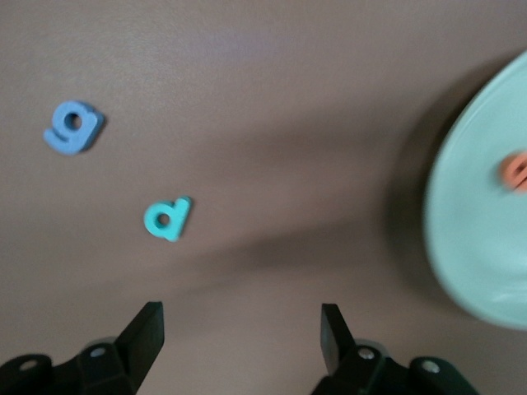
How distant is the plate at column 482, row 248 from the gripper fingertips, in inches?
Looks like 7.1 in.
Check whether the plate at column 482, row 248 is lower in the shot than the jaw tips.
No.
